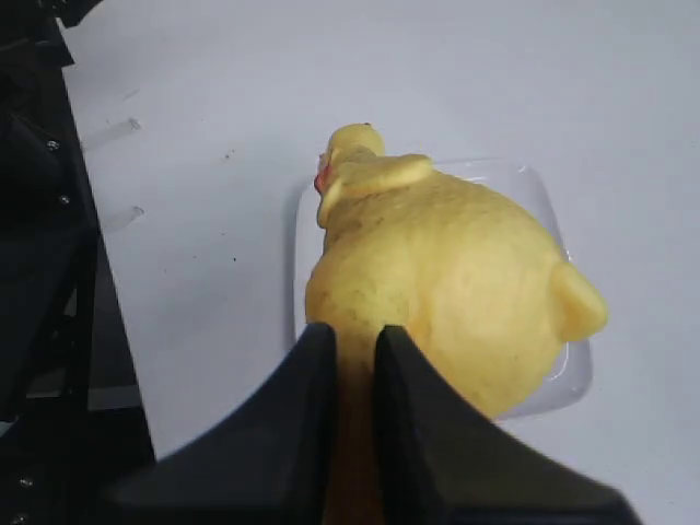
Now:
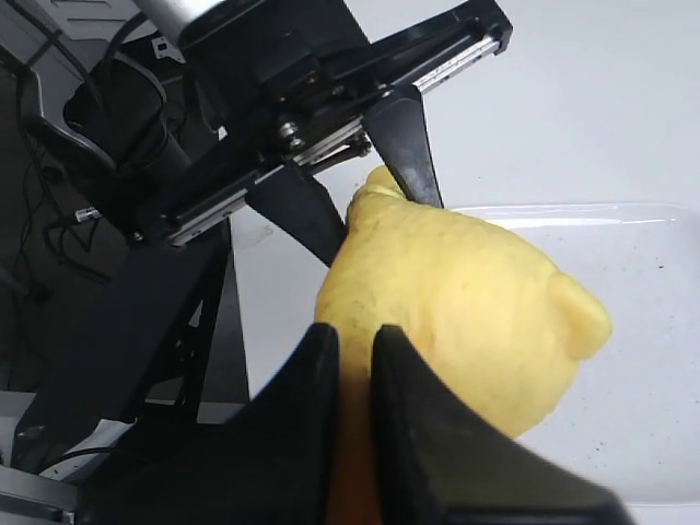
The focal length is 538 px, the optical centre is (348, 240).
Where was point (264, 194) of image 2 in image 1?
moved
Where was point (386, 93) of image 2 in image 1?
moved
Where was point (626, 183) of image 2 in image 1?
[471, 138]
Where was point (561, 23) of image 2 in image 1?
out of view
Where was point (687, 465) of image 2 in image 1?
hidden
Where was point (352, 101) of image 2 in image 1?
moved
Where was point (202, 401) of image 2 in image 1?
[91, 388]
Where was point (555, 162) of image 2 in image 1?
[410, 122]
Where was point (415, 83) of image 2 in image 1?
moved
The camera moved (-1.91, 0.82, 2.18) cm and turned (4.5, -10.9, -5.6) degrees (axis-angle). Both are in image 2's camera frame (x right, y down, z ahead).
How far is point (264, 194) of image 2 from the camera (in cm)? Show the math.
In image 1: it moved, so can't triangulate
Estimated depth ≈ 21.7 cm
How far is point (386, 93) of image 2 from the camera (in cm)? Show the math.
In image 1: it moved, so can't triangulate
Estimated depth ≈ 20.8 cm
